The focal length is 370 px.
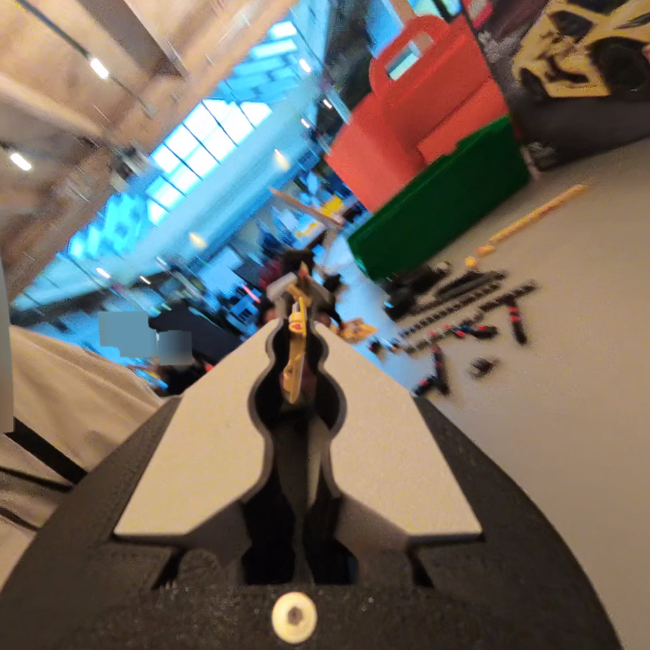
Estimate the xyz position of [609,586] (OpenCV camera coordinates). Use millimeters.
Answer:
(108, 101, 138)

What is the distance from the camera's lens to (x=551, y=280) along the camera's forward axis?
34.5 cm

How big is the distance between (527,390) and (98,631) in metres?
0.266

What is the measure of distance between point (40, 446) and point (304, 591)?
0.369 meters

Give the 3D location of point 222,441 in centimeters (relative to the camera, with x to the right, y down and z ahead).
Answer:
(-2.3, 2.6, 7.8)

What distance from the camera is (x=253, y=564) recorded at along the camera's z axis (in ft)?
0.800

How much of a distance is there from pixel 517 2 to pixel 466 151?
0.515ft

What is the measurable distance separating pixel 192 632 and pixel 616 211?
45.5 centimetres

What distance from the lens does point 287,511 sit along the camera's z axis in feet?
0.906

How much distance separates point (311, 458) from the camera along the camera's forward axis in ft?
1.173

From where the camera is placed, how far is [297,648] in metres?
0.042

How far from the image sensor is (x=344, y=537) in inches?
2.70

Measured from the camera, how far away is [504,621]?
5.0 centimetres

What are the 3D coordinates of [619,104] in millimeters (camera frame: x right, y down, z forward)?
(321, -237, 458)

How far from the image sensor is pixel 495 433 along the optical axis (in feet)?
0.781

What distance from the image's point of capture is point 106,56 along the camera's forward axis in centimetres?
393.4

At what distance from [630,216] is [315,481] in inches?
14.10
